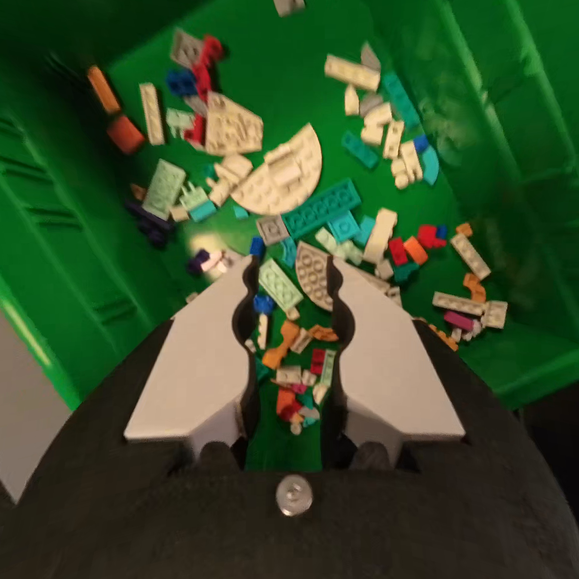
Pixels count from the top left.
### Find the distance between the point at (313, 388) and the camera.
0.209 metres

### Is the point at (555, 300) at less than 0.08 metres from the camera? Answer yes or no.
no

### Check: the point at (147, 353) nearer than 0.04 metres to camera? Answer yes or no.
no

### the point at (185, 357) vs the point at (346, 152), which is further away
the point at (346, 152)

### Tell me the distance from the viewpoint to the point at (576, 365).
0.152 metres

